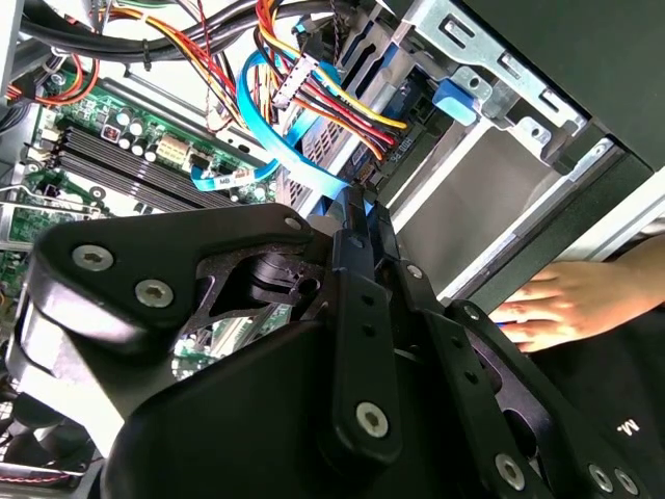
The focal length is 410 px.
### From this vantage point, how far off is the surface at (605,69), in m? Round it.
About 0.14 metres from the camera.

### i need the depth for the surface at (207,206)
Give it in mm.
Somewhere near 323 millimetres.

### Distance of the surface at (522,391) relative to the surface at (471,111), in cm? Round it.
About 10 centimetres apart.

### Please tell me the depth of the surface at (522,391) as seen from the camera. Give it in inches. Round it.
I'd estimate 4 inches.

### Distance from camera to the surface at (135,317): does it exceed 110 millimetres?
no

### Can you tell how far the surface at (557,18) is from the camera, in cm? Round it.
I'd say 12 centimetres.

